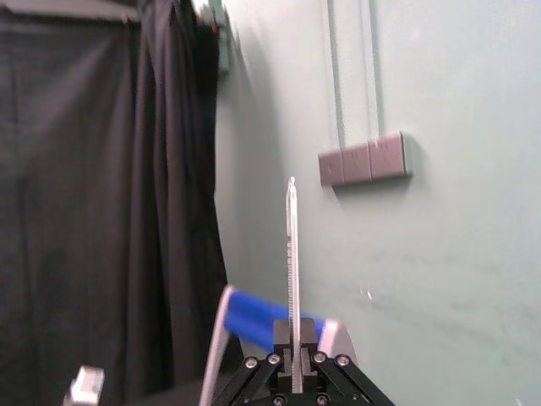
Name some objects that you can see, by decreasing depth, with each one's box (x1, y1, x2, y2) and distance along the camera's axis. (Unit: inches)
- black curtain: [0, 0, 226, 406], 44.6 in
- blue and white handle: [199, 286, 357, 406], 22.8 in

